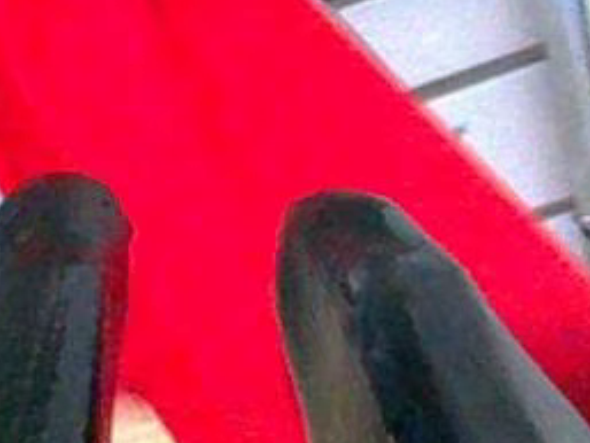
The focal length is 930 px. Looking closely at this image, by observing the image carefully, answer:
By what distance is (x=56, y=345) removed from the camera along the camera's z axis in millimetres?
66

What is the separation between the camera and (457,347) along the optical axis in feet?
0.24

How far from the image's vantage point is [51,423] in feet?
0.20

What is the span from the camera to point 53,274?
75 mm

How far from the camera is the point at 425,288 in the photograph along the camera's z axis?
78 millimetres

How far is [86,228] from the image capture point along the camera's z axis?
0.08 m

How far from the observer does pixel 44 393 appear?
63 millimetres

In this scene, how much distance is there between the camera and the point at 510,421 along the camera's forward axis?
6.7cm

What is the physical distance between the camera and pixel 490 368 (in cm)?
7.1

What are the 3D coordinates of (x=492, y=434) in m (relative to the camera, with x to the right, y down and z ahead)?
(0.012, 0.014, 0.066)
